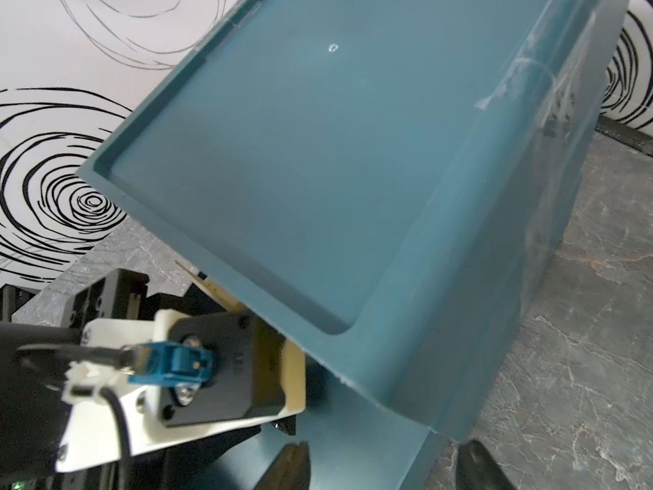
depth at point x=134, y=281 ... 18.1 cm
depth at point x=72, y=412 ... 14.6 cm
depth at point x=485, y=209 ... 8.6 cm
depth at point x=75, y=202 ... 62.4 cm
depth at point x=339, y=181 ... 11.5 cm
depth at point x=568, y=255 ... 27.2 cm
